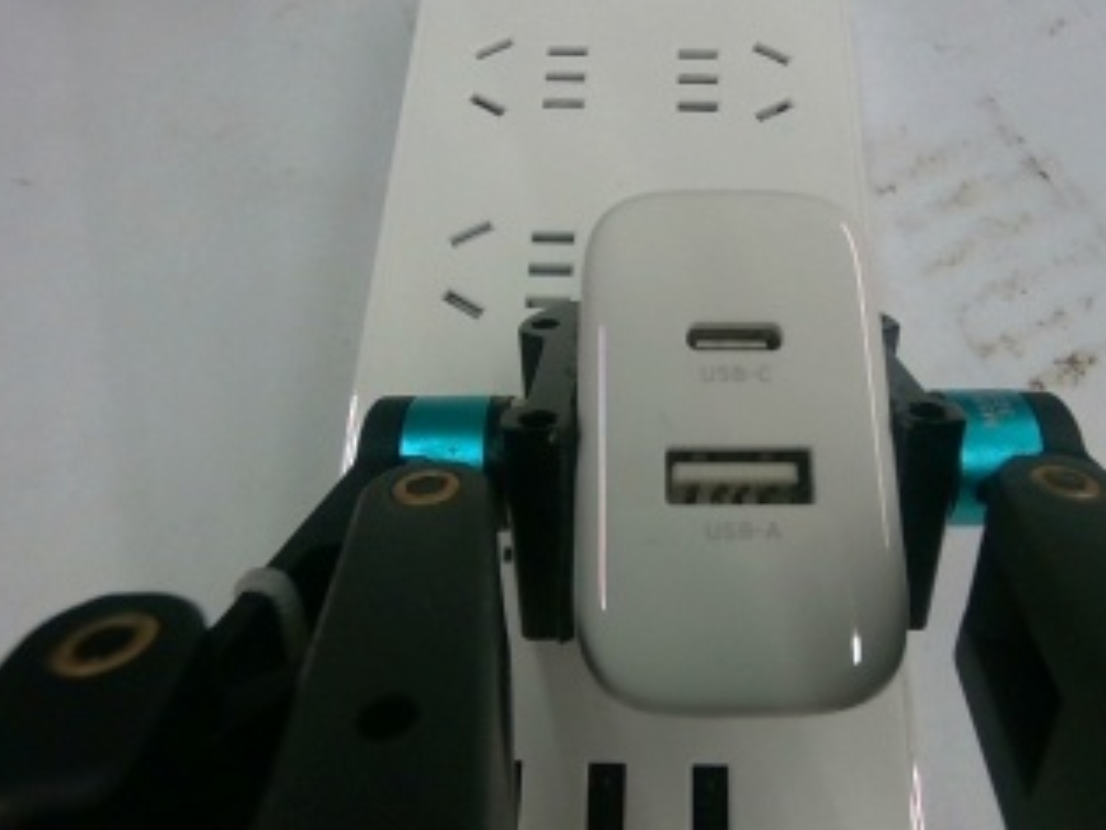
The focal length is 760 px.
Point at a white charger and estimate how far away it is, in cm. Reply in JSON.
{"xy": [747, 453], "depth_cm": 8.1}
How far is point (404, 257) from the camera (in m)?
0.130
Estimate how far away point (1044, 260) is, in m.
0.164
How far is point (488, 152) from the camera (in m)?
0.137
